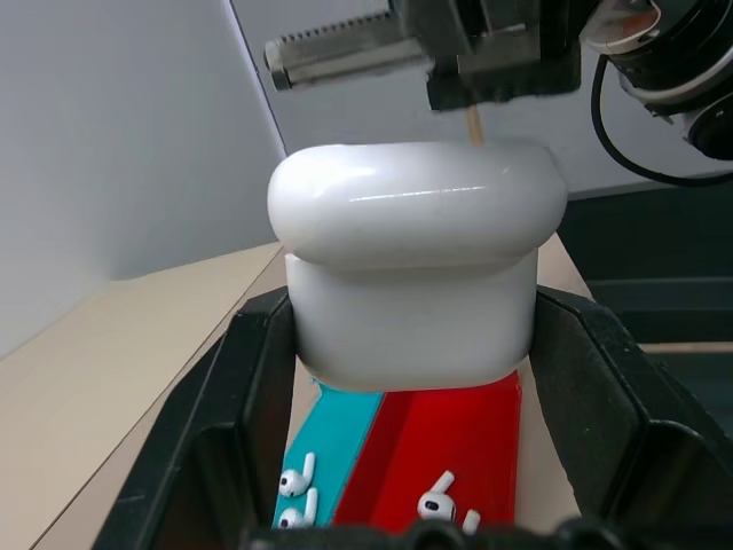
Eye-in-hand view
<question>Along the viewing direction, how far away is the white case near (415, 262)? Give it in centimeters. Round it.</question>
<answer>8 centimetres</answer>
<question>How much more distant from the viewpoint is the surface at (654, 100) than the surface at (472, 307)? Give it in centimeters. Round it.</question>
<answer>16 centimetres</answer>
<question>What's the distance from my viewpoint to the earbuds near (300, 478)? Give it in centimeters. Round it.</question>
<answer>25 centimetres</answer>
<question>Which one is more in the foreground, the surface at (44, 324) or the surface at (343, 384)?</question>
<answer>the surface at (343, 384)</answer>
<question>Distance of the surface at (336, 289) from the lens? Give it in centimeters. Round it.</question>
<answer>8 centimetres</answer>
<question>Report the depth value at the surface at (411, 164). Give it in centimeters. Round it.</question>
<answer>7 centimetres</answer>
